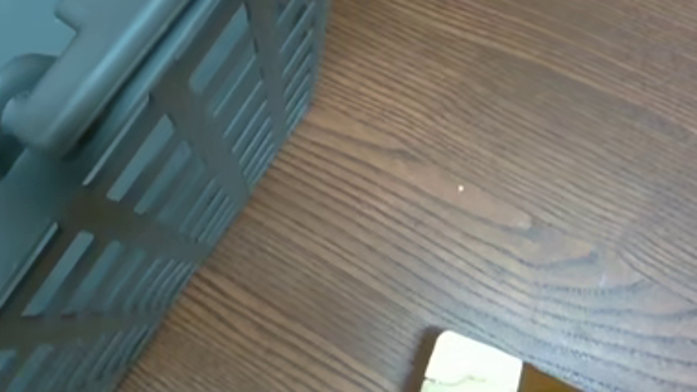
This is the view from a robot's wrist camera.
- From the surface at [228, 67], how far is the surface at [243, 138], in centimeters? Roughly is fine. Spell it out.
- seven centimetres
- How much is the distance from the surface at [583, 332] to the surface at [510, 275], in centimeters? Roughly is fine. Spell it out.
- five centimetres
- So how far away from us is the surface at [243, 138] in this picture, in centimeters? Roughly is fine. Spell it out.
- twenty-five centimetres
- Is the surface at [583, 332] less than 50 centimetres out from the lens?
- yes
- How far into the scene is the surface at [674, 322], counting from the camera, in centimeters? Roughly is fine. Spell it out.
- thirty-five centimetres
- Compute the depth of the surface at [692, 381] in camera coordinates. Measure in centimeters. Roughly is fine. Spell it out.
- thirty-four centimetres
